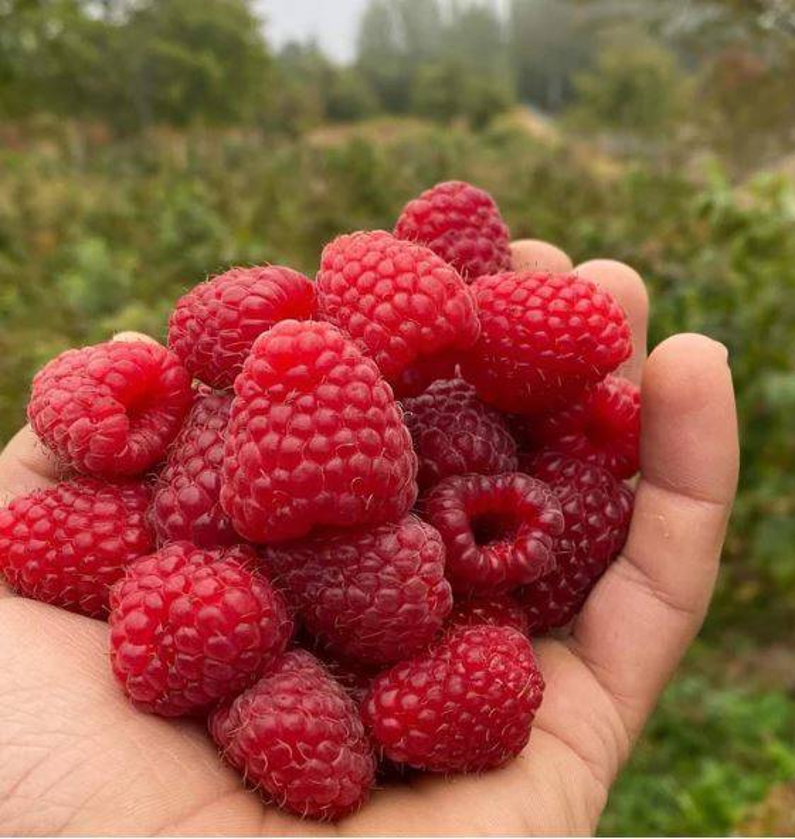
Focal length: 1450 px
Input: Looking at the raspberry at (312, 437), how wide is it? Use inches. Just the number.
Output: 0.9
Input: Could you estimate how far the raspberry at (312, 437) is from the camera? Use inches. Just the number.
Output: 6.7
